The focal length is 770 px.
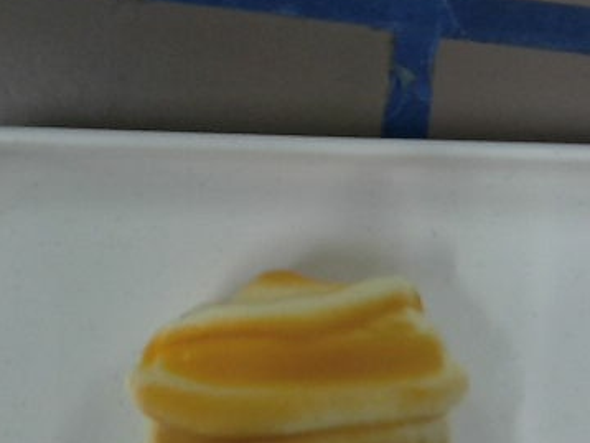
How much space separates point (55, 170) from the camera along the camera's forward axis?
16.1 centimetres

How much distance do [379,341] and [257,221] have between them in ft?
0.134

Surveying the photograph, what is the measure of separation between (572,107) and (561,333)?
4.9 cm

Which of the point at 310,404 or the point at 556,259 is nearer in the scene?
the point at 310,404

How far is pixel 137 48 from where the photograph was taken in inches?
6.36

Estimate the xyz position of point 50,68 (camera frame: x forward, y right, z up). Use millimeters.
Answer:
(162, -51, 32)

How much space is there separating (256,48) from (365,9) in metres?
0.024

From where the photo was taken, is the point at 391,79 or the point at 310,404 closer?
the point at 310,404

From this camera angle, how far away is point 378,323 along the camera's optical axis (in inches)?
5.49

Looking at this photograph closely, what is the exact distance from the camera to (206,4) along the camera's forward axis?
0.160m

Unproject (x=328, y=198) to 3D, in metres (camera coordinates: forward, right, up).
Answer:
(0.162, 0.007, 0.005)

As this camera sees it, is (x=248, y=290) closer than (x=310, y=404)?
No

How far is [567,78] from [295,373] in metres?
0.087

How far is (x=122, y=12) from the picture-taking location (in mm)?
160

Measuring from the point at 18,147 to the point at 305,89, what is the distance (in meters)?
0.060

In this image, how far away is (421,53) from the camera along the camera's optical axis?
0.162 meters

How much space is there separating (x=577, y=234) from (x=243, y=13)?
85 mm

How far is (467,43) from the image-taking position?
0.533 ft

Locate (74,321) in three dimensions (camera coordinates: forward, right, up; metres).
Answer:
(0.166, -0.048, -0.022)

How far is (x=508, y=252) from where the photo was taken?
0.165 m

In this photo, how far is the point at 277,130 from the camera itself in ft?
0.538
